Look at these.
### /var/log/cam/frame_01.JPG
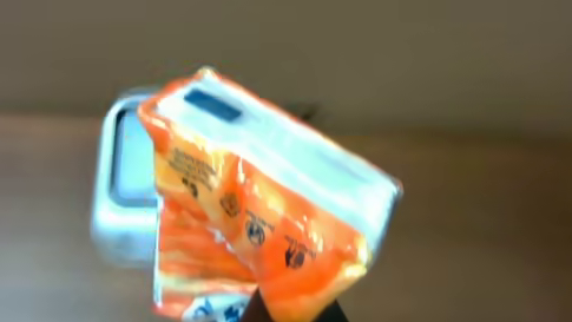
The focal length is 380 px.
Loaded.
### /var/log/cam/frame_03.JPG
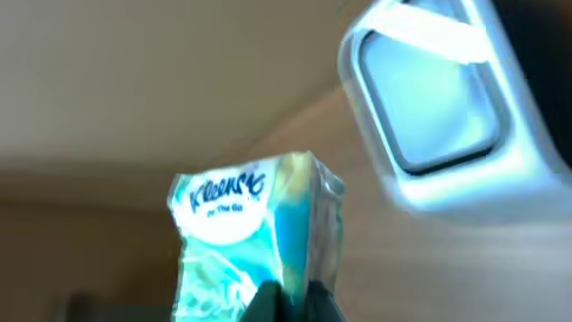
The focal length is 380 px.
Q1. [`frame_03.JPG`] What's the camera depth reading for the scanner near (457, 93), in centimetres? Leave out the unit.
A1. 16.6

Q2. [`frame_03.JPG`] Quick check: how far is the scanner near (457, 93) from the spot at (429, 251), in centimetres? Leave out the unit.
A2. 14.6

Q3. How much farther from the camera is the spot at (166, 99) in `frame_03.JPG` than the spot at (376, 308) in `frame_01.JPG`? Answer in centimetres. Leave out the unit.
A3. 16.4

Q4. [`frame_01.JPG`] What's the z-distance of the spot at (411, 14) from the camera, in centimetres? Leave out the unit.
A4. 29.7

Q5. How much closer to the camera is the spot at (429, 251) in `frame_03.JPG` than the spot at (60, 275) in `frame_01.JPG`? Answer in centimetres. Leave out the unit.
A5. 5.4

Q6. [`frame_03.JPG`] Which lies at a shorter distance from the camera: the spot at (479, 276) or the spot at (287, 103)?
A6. spot at (479, 276)

